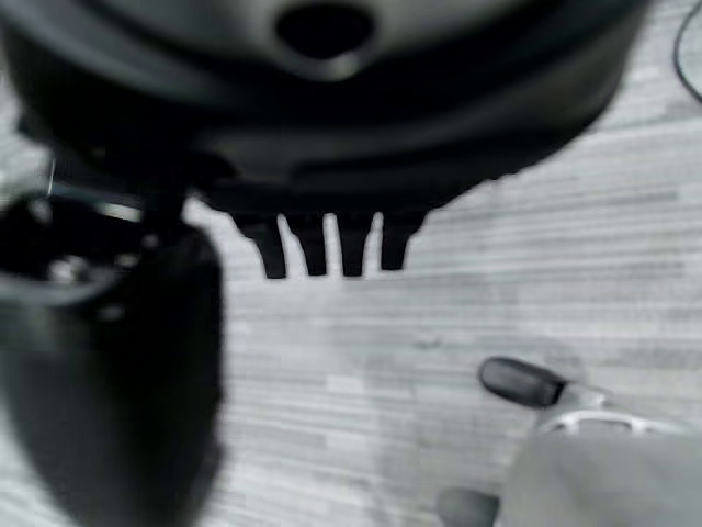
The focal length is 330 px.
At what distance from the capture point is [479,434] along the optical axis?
23.07 inches

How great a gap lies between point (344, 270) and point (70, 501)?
117 millimetres

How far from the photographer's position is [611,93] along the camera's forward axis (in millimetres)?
54

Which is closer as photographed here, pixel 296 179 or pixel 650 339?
pixel 296 179

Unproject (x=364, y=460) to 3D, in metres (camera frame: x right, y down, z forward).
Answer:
(0.031, 0.368, 0.656)

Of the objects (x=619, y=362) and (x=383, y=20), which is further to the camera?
(x=619, y=362)

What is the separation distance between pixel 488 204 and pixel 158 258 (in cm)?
63.8

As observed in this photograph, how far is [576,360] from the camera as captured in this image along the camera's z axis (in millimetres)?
551

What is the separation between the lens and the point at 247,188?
63mm

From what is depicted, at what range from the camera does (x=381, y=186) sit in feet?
0.208

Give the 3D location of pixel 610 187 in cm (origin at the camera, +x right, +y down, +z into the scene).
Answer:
(44.0, -14.8, 55.6)

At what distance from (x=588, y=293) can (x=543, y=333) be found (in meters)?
0.097

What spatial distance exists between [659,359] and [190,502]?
687 mm

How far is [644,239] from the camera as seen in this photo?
534mm

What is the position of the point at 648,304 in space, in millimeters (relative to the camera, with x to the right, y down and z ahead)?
(478, 48, 525)

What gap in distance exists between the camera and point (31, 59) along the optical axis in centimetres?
4.2

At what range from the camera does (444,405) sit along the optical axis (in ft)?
2.000

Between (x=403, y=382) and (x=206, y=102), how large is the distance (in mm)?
648

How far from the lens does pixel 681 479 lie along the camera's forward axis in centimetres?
14.1

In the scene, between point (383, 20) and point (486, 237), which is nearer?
point (383, 20)

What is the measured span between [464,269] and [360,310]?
21.9 centimetres
